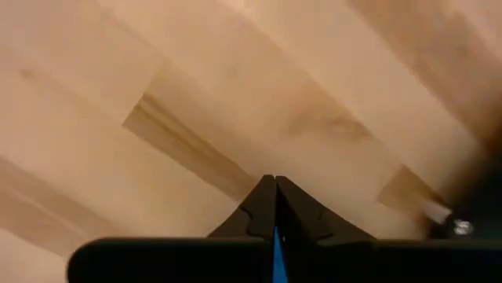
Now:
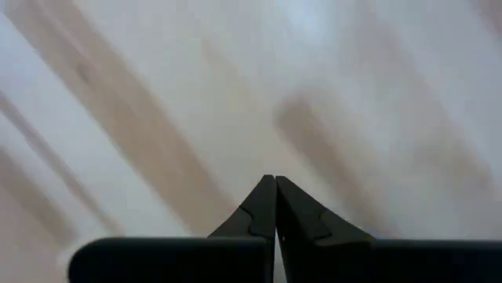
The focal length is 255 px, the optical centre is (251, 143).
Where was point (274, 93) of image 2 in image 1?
[123, 106]
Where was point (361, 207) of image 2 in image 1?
hidden
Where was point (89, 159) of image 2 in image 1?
out of view
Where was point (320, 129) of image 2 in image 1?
[185, 131]
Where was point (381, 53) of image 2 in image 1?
[225, 38]
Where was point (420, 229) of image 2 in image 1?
hidden
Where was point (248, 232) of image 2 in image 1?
on the gripper
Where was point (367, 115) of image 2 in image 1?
[229, 105]
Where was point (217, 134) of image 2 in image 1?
[76, 164]
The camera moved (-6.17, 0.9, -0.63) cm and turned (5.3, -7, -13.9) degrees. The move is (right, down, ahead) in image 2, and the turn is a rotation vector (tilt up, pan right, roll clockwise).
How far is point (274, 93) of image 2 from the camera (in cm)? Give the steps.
In image 1: (123, 106)
Lens distortion: small
Corrected for the turn = (123, 106) rotated by (-5.3, 7, 13.9) degrees = (170, 107)
Disparity in x = 170 − 274 = -104 px
Pixels from centre = 170 − 251 = -81 px
Depth = (focal length × move right − pixels from centre × move ahead) ÷ disparity = (255 × (-6.17) − (-81) × (-0.63)) ÷ (-104) = (-1573.35 − 51.03) ÷ (-104) = -1624.38 ÷ (-104) = 15.6 cm
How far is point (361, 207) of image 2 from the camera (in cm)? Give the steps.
In image 1: hidden, so can't triangulate
Estimated depth ≈ 16.5 cm
